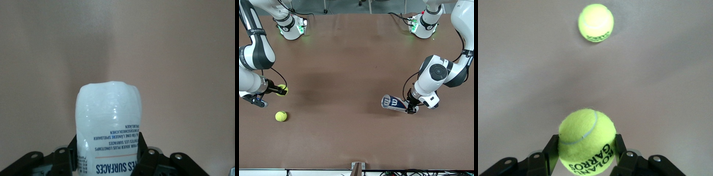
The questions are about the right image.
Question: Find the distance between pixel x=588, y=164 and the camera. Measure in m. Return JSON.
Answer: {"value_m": 0.121}

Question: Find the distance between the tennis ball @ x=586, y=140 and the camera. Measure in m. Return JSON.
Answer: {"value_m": 0.122}

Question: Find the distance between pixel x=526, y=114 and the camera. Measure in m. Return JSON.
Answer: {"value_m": 0.365}

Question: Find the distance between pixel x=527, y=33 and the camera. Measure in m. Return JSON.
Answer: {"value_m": 0.304}

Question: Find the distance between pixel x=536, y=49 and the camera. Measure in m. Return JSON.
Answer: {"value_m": 0.315}

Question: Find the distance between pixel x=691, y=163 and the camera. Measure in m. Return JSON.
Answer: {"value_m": 0.431}

